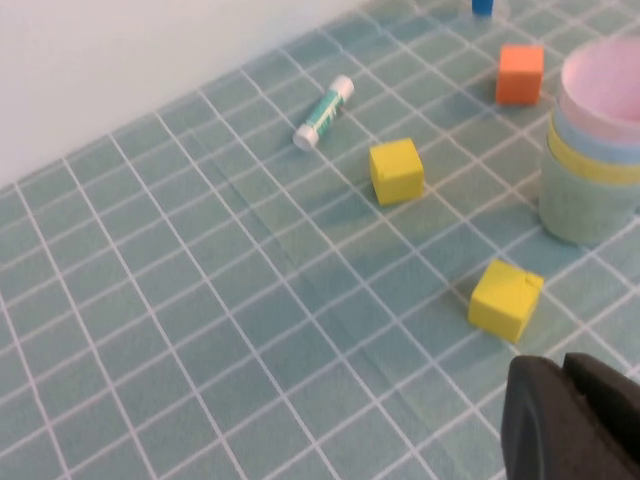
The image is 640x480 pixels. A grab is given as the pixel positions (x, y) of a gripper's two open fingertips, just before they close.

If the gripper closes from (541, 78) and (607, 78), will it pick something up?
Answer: No

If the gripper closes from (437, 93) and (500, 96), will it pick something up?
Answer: No

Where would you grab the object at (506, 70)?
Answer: [[484, 80], [551, 83]]

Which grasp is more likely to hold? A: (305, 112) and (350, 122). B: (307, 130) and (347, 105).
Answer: A

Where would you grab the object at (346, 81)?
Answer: [[310, 111], [346, 122]]

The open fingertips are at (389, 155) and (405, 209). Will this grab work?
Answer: Yes

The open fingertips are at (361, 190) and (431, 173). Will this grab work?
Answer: Yes

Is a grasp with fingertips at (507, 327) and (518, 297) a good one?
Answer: No

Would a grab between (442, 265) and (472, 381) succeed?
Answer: No

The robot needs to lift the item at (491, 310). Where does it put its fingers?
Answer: [[463, 291], [544, 327]]

